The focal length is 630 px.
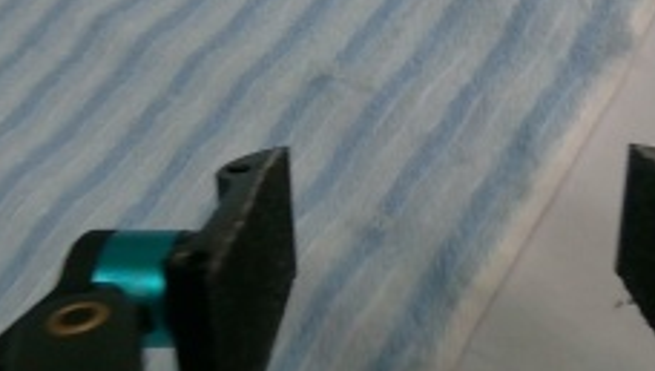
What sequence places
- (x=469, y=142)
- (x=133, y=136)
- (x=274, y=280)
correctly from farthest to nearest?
(x=133, y=136) → (x=469, y=142) → (x=274, y=280)

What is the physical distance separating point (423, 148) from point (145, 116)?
0.263 ft

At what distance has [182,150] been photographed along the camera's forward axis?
17.4cm

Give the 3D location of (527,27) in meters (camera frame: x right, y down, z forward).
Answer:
(0.056, -0.045, 0.171)

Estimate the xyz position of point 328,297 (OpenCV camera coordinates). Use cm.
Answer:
(0.1, 2.6, 14.6)

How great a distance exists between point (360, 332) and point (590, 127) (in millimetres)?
76

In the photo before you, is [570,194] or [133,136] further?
[133,136]

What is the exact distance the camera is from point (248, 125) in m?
0.17

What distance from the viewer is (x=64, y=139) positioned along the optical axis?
184 mm

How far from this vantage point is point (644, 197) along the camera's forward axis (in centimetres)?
8.9

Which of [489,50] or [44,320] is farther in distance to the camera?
[489,50]

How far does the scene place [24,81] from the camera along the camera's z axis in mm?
198

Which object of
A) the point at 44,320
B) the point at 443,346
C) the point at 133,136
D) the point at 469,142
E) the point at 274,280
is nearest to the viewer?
the point at 44,320

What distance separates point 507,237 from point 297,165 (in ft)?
0.19

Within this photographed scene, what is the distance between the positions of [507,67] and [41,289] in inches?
5.19

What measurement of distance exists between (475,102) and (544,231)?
40mm

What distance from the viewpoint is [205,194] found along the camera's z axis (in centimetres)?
16.6

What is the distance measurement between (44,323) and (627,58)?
15.1 cm

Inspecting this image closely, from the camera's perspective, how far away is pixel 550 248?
0.459 ft

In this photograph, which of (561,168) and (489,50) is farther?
(489,50)

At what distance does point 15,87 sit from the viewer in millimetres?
198

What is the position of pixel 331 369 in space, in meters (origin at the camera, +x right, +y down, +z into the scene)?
(0.001, 0.040, 0.138)

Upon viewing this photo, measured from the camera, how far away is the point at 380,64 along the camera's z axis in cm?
17.5
